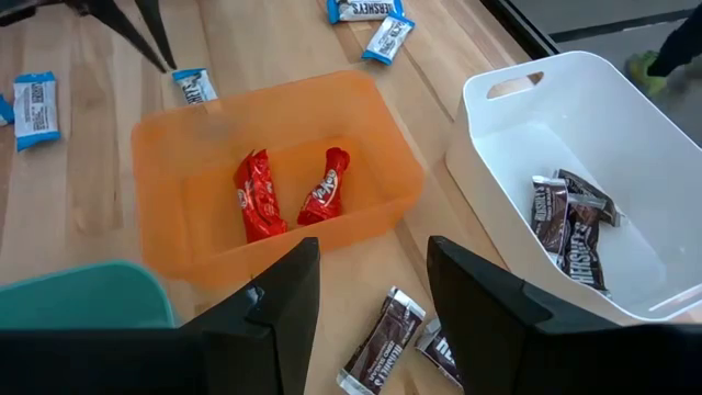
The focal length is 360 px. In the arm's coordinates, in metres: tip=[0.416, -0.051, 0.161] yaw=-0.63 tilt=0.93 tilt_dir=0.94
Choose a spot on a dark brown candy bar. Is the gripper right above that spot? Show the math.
Dark brown candy bar: pixel (362, 377)
Where the gripper would land: (363, 346)
Offset right in the picture ≈ -0.001 m
Offset up in the picture ≈ -0.018 m
Picture right, in the arm's axes = (cos(yaw), sin(yaw)) = (cos(-0.63), sin(-0.63)) = (0.808, -0.589)
Picture up, in the arm's axes = (-sin(yaw), cos(yaw)) = (0.589, 0.808)
Move = offset right × picture right + offset up × picture up = -0.001 × (0.808, -0.589) + (-0.018) × (0.589, 0.808) = (-0.011, -0.014) m
Goal = tip + move = (0.416, -0.051) + (-0.011, -0.014) = (0.405, -0.065) m
Distance to move = √((-0.011)² + (-0.014)²) = 0.018 m
Lined up (within 0.02 m)? 0.018 < 0.02, so yes
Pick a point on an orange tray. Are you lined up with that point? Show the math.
Orange tray: pixel (298, 119)
Where the gripper would land: (363, 346)
Offset right in the picture ≈ -0.054 m
Offset up in the picture ≈ 0.178 m
Picture right, in the arm's axes = (cos(yaw), sin(yaw)) = (cos(-0.63), sin(-0.63)) = (0.808, -0.589)
Picture up, in the arm's axes = (-sin(yaw), cos(yaw)) = (0.589, 0.808)
Move = offset right × picture right + offset up × picture up = -0.054 × (0.808, -0.589) + 0.178 × (0.589, 0.808) = (0.061, 0.176) m
Goal = tip + move = (0.416, -0.051) + (0.061, 0.176) = (0.477, 0.125) m
Distance to move = √(0.061² + 0.176²) = 0.186 m
Lined up (within 0.02 m)? 0.186 ≥ 0.02, so no
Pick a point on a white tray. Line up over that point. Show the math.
White tray: pixel (578, 125)
Where the gripper would land: (363, 346)
Offset right in the picture ≈ 0.201 m
Offset up in the picture ≈ 0.188 m
Picture right, in the arm's axes = (cos(yaw), sin(yaw)) = (cos(-0.63), sin(-0.63)) = (0.808, -0.589)
Picture up, in the arm's axes = (-sin(yaw), cos(yaw)) = (0.589, 0.808)
Move = offset right × picture right + offset up × picture up = 0.201 × (0.808, -0.589) + 0.188 × (0.589, 0.808) = (0.273, 0.034) m
Goal = tip + move = (0.416, -0.051) + (0.273, 0.034) = (0.689, -0.017) m
Distance to move = √(0.273² + 0.034²) = 0.275 m
Lined up to begin with (within 0.02 m)? 0.275 ≥ 0.02, so no
